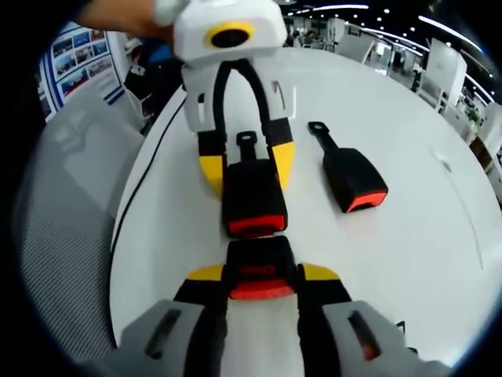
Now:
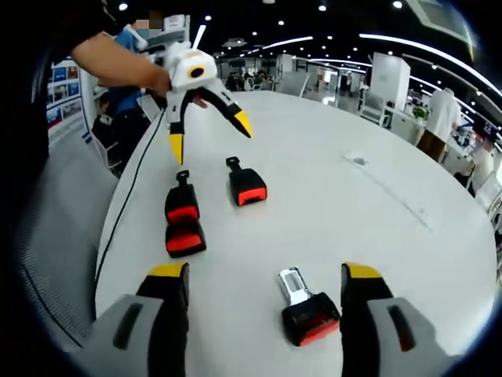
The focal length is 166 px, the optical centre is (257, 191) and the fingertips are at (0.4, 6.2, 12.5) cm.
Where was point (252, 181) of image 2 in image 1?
[365, 177]
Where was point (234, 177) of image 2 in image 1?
[334, 159]
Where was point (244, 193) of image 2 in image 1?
[360, 198]
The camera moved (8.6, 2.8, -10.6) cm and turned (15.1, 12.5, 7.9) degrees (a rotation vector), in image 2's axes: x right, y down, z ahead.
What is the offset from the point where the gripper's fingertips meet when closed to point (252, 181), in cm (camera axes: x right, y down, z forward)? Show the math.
In image 1: (365, 177)
Lens distortion: too large to triangulate
Estimated depth ≈ 26.3 cm
Right of the camera = (x - centre x) × depth / focal length = (252 - 257) × 26.3 / 166 = -0.8 cm
Down from the camera = (y - centre y) × depth / focal length = (181 - 191) × 26.3 / 166 = -1.6 cm
Offset = (right, down, depth) - fingertips = (-0.8, -1.6, 26.3) - (0.4, 6.2, 12.5) = (-1.2, -7.8, 13.8) cm
Between the fingers? no
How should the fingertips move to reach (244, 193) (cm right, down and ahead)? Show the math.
In image 1: (360, 198)
Lens distortion: too large to triangulate
Estimated depth ≈ 25.0 cm
Right of the camera = (x - centre x) × depth / focal length = (244 - 257) × 25.0 / 166 = -2.0 cm
Down from the camera = (y - centre y) × depth / focal length = (193 - 191) × 25.0 / 166 = 0.3 cm
Offset = (right, down, depth) - fingertips = (-2.0, 0.3, 25.0) - (0.4, 6.2, 12.5) = (-2.4, -5.9, 12.5) cm
Between the fingers? no
